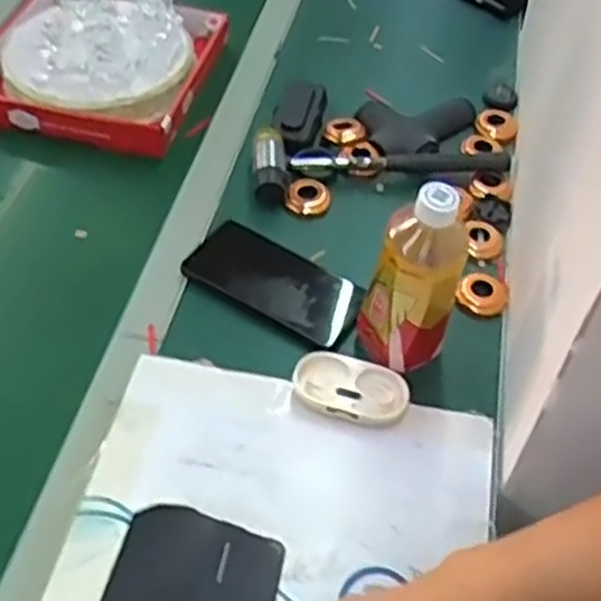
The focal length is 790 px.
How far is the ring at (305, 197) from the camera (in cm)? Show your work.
Endpoints: (285, 197), (332, 197)
Physical span ≈ 4.8 cm
Apparent span = 332 - 285 = 47 px
Depth = focal length × physical span / apparent span = 790 × 4.8 / 47 = 80.7 cm
